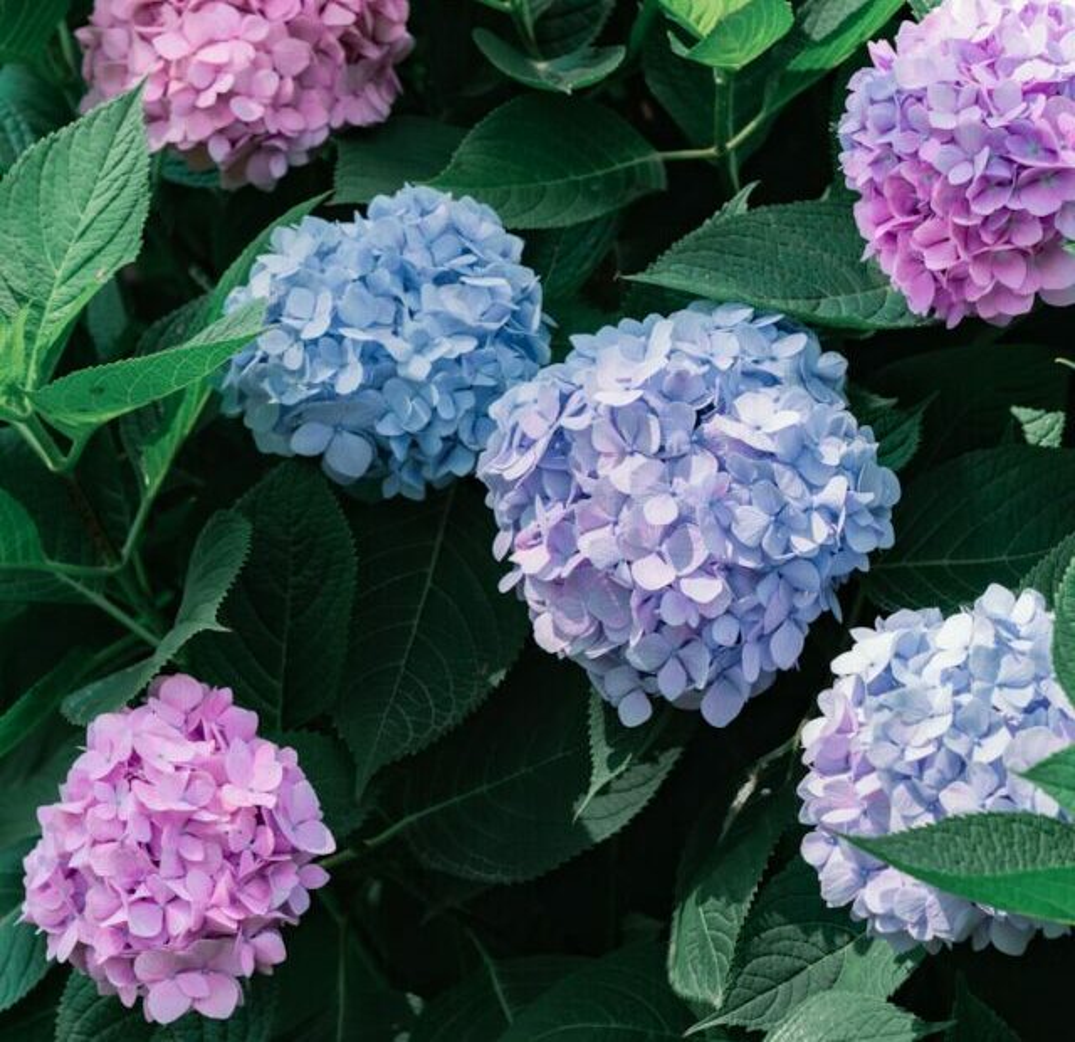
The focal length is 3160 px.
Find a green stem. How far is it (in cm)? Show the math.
Location: (110, 609)
Opposite edges: (56, 572), (158, 642)
Size in the image = √((158 − 56)² + (642 − 572)²) = 124 px
True size ≈ 5.7 cm
Distance = focal length × true size / size in the image = 3160 × 5.7 / 124 = 145.3 cm
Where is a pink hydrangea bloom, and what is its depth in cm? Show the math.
Location: (175, 854)
Opposite edges: (128, 1005), (222, 689)
Size in the image = √((222 − 128)² + (1005 − 689)²) = 330 px
True size ≈ 13.8 cm
Distance = focal length × true size / size in the image = 3160 × 13.8 / 330 = 132.1 cm
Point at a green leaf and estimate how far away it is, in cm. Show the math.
Location: (424, 624)
Opposite edges: (360, 789), (457, 486)
Size in the image = √((457 − 360)² + (789 − 486)²) = 318 px
True size ≈ 14.4 cm
Distance = focal length × true size / size in the image = 3160 × 14.4 / 318 = 143.1 cm
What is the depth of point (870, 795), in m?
1.223
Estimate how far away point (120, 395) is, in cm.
133.7
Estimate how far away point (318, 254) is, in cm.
140.7
